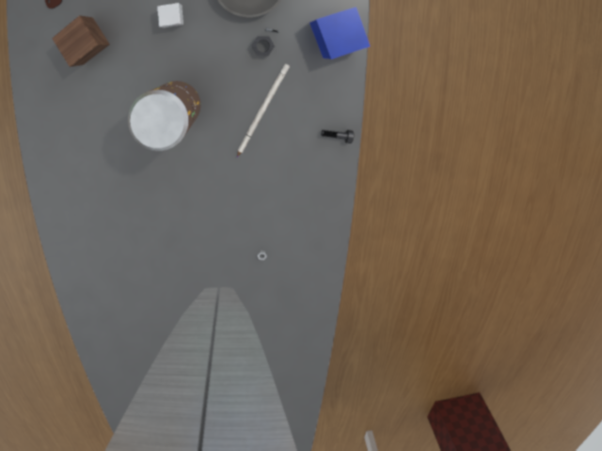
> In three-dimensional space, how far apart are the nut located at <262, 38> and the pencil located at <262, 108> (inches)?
~3.7 in
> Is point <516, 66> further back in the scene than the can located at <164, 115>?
Yep
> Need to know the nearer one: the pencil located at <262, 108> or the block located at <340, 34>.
The block
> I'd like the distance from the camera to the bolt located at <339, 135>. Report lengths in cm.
~50.3 cm
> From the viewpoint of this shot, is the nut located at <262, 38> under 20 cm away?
Nope
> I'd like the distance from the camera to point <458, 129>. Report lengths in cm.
~142.9 cm
